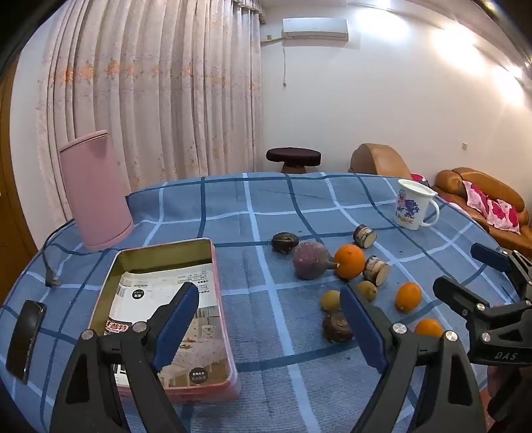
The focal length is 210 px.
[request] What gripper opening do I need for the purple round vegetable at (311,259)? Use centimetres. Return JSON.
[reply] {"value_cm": 4.8}
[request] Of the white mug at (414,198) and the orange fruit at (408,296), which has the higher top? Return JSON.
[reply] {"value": "white mug"}
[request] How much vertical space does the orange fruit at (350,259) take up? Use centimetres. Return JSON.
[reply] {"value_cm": 4.2}
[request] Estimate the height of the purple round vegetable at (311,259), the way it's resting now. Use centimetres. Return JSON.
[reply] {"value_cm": 4.6}
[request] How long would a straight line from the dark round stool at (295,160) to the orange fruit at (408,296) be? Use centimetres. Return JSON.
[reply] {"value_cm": 205.7}
